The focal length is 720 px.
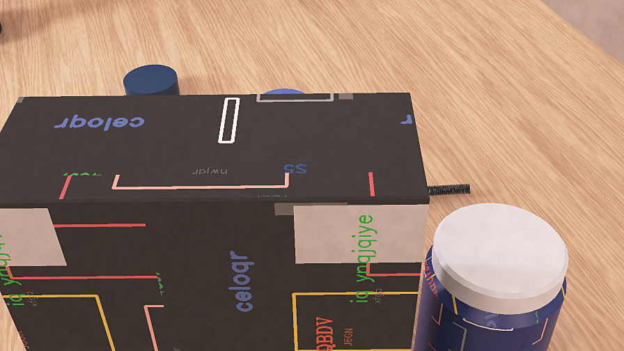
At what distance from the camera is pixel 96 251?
25.2cm

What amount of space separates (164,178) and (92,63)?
19.47 inches

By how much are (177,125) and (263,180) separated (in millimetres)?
46

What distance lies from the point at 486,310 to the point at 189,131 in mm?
167

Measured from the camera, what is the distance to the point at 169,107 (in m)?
0.276

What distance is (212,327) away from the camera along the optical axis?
0.918 feet

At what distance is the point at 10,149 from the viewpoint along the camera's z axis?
258 millimetres

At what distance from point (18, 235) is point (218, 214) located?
0.228 ft

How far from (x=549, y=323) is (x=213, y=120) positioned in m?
0.196

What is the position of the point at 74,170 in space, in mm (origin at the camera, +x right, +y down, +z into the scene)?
(-82, -2, 249)

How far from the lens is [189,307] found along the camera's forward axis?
27.2cm

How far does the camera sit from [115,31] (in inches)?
29.39

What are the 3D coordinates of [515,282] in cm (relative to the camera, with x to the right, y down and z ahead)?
(9.4, 5.0, 33.6)

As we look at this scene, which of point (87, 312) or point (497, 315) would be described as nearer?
point (87, 312)

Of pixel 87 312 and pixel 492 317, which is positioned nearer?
pixel 87 312

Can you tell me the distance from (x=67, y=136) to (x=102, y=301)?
6.3cm

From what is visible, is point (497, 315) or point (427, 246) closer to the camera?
point (497, 315)

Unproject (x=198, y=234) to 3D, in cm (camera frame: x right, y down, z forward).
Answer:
(-3.9, 2.0, 24.7)

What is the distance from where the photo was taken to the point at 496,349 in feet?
1.153

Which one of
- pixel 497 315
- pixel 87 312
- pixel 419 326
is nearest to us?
pixel 87 312

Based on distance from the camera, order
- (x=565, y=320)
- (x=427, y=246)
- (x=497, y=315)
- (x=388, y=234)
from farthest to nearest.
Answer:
(x=427, y=246)
(x=565, y=320)
(x=497, y=315)
(x=388, y=234)

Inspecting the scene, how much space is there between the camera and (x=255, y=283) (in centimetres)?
26.3

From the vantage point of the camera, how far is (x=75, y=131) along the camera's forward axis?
0.265m
